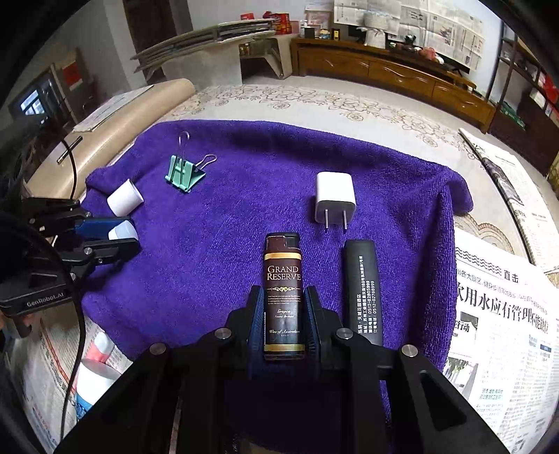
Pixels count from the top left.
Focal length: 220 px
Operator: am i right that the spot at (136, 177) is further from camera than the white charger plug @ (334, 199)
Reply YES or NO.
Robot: YES
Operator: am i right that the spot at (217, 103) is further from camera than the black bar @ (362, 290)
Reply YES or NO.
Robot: YES
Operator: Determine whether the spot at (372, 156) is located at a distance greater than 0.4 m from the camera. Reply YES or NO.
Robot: NO
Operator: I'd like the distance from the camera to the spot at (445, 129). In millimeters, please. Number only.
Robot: 249
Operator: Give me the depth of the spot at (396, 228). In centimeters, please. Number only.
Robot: 14.7
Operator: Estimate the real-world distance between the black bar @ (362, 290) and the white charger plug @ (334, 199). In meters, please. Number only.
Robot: 0.059
